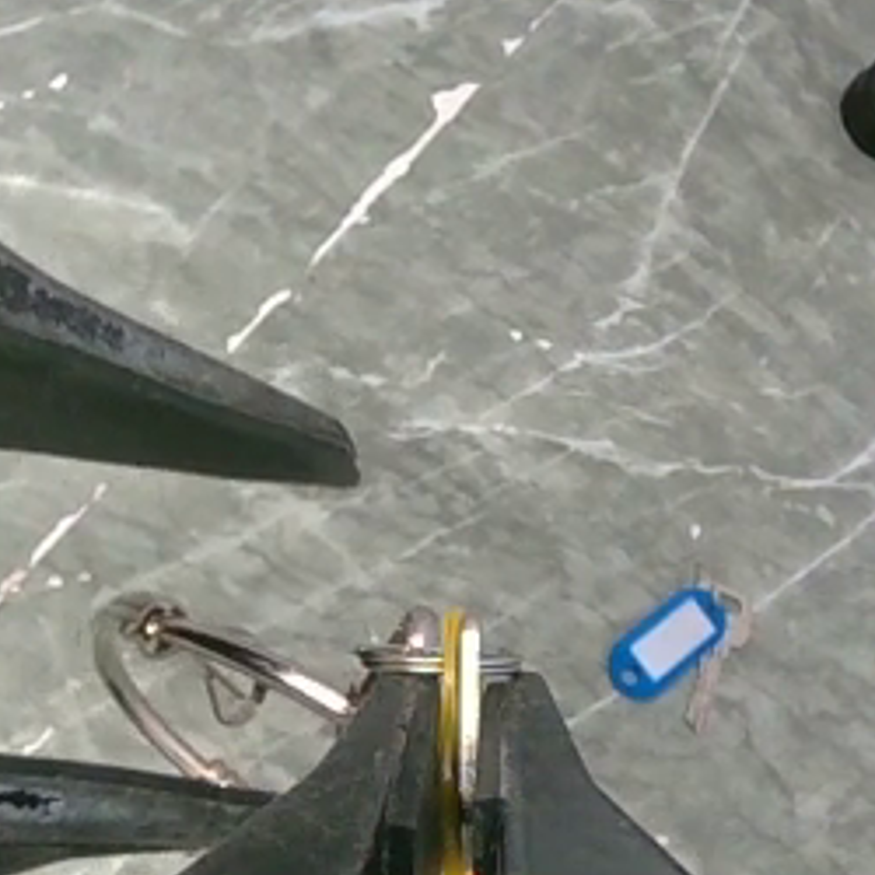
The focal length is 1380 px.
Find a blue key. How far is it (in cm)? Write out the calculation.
Position in the image: (677, 638)
Opposite edges: (614, 688), (719, 601)
Size in pixels = sqrt((719 - 614)**2 + (688 - 601)**2) = 136 px
Physical size ~ 4.9 cm
Distance = focal length * physical size / size in pixels = 1380 * 4.9 / 136 = 49.7 cm
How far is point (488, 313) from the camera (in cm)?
48.2
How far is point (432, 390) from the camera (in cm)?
46.7
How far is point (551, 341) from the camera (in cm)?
48.7
